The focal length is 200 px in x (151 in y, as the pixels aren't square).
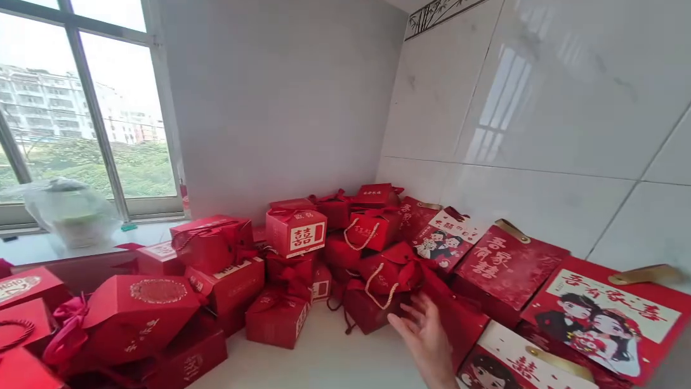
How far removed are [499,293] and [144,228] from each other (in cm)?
82.0

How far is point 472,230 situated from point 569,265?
5.72 inches

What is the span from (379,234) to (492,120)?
4.030ft

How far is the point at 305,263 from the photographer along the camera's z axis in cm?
38.9

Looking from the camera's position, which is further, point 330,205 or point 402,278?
point 330,205

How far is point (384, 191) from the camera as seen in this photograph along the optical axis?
53.0 cm

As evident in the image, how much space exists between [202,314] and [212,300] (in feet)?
0.08

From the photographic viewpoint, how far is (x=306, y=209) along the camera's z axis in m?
0.42

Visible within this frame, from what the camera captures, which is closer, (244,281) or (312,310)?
(244,281)

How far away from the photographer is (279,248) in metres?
0.40

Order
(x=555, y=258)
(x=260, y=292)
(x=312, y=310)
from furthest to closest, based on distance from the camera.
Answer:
(x=312, y=310) > (x=260, y=292) > (x=555, y=258)

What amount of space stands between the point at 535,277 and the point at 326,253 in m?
0.41

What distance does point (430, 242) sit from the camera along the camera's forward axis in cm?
46.7

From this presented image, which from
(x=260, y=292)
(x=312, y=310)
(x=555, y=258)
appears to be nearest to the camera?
(x=555, y=258)

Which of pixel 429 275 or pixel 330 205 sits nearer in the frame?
pixel 429 275

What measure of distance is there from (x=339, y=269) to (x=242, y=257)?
238 millimetres

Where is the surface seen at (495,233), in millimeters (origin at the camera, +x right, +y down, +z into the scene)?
(295, 103, 400)

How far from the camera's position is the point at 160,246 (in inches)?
15.71

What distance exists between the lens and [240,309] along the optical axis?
0.38 meters

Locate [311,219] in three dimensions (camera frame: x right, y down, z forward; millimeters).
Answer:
(-68, 67, 397)

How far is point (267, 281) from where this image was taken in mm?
418

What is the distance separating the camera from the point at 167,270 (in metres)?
0.36

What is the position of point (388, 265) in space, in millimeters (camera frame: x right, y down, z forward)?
(82, 182, 389)
